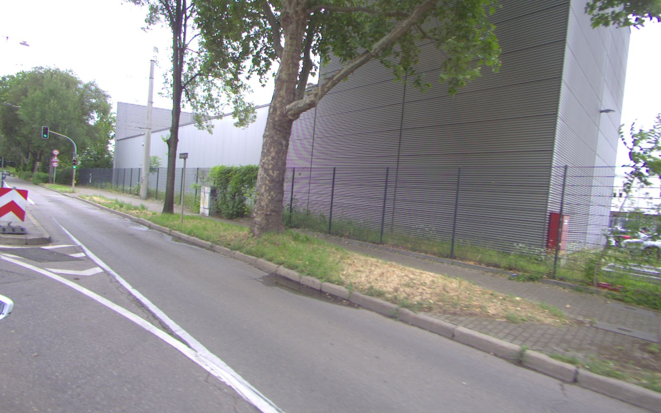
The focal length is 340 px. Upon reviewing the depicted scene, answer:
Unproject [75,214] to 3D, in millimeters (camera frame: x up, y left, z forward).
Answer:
(38, 11422, 15136)

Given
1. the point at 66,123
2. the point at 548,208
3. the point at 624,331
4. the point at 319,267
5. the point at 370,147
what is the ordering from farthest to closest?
the point at 66,123 → the point at 370,147 → the point at 548,208 → the point at 319,267 → the point at 624,331

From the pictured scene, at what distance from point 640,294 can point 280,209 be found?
26.9 feet

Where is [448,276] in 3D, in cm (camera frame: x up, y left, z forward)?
(-136, -271, 790)

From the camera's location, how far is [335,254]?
8774 millimetres

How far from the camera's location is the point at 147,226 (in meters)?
14.0

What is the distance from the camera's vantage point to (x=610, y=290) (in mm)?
7162

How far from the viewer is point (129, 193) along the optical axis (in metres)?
32.6

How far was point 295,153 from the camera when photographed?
63.7 ft

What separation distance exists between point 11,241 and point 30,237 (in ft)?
1.69

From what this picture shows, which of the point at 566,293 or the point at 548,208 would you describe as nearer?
the point at 566,293

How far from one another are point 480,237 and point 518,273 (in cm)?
371

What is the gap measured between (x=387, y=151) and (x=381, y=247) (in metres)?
5.35

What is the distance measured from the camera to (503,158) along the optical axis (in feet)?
37.4

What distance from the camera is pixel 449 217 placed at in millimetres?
12716

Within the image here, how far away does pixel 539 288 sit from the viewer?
7494mm

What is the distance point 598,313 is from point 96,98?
205ft

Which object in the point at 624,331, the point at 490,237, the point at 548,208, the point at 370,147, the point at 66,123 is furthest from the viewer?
the point at 66,123

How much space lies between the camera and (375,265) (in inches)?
308

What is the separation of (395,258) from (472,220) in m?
4.01

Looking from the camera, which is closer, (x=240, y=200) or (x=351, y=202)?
(x=351, y=202)

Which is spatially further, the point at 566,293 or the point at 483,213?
the point at 483,213

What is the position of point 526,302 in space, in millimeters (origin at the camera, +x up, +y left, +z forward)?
(-1489, -3472, 6066)
